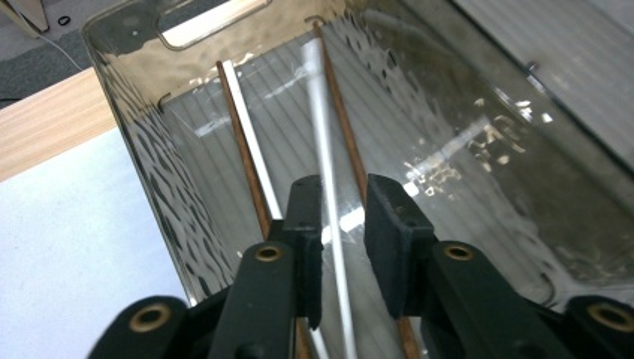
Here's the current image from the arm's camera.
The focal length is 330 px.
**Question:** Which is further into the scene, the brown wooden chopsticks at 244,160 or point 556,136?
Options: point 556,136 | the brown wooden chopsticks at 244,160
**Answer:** the brown wooden chopsticks at 244,160

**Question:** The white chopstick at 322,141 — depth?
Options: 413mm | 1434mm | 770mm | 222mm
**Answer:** 222mm

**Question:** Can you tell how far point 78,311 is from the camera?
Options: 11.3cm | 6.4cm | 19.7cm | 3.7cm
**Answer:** 19.7cm

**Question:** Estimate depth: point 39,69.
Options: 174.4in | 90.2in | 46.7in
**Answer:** 46.7in

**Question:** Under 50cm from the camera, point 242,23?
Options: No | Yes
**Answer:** Yes

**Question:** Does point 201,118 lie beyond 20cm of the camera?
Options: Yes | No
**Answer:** Yes

